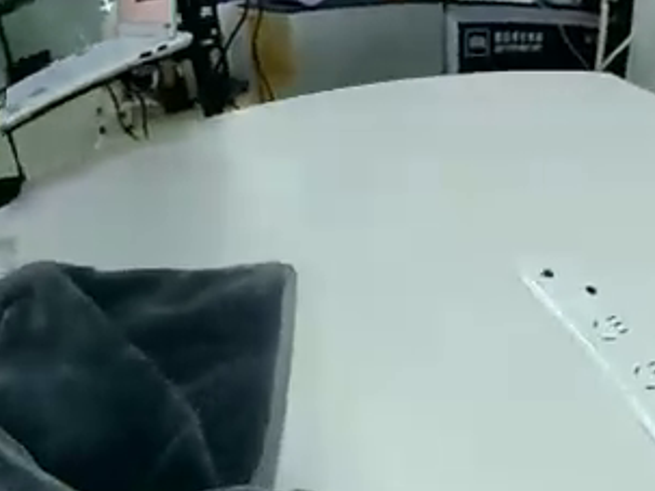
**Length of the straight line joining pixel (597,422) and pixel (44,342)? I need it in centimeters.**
32.9 centimeters

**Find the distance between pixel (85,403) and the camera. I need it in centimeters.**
20.5 centimeters

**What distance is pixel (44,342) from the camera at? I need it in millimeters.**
245 millimeters

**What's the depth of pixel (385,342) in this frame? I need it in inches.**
10.3 inches

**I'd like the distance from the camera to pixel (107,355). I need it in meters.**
0.231 meters

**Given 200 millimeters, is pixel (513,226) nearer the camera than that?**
No

